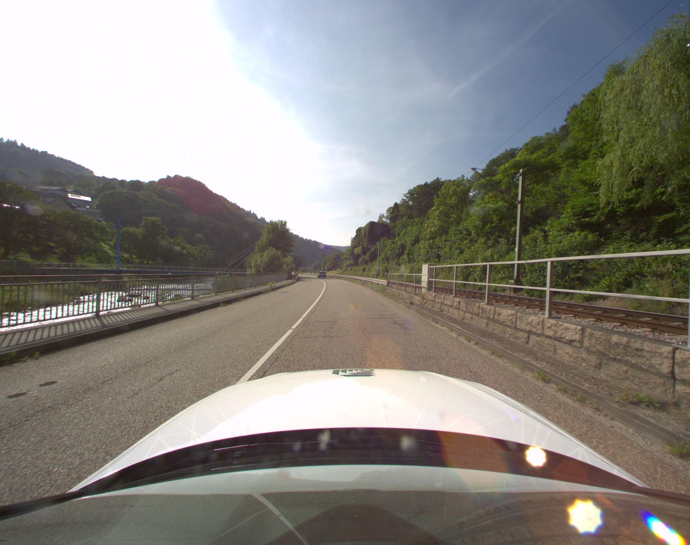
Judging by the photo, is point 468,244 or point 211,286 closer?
point 211,286

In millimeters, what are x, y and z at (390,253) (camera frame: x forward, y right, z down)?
(49993, 7785, -3344)

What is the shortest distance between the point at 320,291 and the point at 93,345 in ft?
51.3

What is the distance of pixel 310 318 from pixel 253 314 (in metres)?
2.47

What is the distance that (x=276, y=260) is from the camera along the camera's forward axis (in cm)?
4766

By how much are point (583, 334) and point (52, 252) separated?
116 meters

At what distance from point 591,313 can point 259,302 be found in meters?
13.4

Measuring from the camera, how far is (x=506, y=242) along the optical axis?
2178 centimetres

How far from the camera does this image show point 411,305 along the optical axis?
10945 millimetres

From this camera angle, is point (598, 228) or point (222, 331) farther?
point (598, 228)

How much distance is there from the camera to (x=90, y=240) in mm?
78767

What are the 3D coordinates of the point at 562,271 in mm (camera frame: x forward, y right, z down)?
(12239, 10099, 2)

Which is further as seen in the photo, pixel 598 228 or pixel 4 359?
pixel 598 228

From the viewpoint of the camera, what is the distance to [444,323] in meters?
7.17

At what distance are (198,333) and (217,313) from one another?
11.9 feet

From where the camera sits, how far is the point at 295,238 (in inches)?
3094

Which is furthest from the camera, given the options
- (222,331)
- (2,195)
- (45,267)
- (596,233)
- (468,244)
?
(2,195)

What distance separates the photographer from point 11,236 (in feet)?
208

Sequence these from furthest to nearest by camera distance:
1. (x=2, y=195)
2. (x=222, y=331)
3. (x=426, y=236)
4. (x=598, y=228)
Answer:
(x=2, y=195), (x=426, y=236), (x=598, y=228), (x=222, y=331)

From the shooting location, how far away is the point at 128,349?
204 inches

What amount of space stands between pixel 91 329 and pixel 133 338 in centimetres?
108

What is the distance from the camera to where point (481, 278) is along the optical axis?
62.8 ft

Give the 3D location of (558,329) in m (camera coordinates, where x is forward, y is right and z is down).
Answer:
(4.18, 3.38, 0.94)
